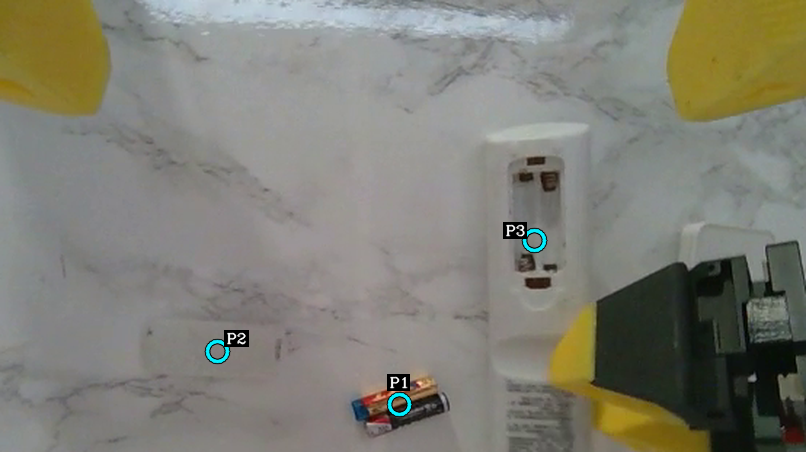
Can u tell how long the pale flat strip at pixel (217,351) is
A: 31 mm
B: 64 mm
B: 64 mm
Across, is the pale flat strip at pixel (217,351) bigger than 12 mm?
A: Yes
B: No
A: Yes
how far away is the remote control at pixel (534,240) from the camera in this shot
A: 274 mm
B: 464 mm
A: 274 mm
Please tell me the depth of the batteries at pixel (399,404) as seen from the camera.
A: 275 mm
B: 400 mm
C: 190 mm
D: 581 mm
A: 275 mm
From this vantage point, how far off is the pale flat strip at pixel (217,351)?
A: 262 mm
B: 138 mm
A: 262 mm
